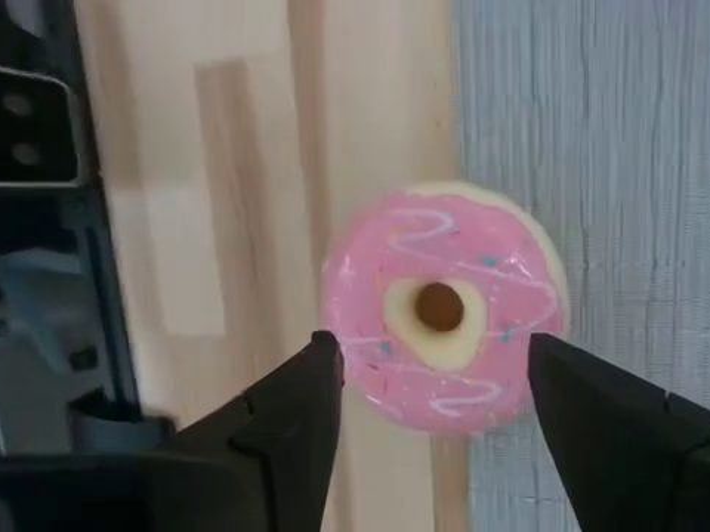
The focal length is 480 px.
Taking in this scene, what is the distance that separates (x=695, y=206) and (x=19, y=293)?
296mm

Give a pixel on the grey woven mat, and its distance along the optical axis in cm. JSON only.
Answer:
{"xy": [685, 192], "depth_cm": 13.7}

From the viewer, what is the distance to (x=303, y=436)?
0.245 ft

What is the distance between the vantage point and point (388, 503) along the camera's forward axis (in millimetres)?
195

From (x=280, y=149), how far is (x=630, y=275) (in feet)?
0.430

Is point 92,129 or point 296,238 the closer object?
point 296,238

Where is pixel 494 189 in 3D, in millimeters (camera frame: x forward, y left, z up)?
(158, -47, 26)

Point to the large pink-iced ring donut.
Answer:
(443, 308)

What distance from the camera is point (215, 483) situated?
4.7cm

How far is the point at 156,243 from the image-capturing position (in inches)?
8.44

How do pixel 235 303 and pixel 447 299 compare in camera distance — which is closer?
pixel 447 299

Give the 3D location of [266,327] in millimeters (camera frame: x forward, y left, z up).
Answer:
(201, 36, -25)

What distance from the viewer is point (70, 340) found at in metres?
0.245

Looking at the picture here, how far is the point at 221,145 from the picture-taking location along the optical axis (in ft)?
0.636

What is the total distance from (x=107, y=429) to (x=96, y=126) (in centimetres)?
13.7

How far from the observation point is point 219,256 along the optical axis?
0.203 m

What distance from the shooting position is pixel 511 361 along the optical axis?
13.7 cm

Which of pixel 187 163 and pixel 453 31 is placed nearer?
pixel 453 31

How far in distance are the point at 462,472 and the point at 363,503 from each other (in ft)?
0.154
